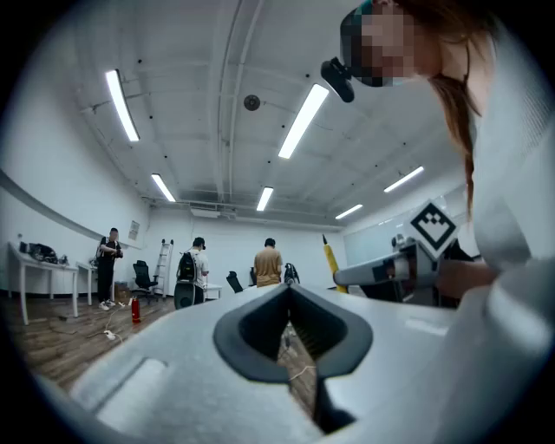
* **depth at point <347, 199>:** 14.9 feet
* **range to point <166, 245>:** 10.3 feet
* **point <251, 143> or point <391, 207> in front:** point <251, 143>
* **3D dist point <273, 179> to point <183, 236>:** 10.5 feet
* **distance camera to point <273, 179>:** 11.5 feet
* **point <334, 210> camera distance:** 16.8 feet
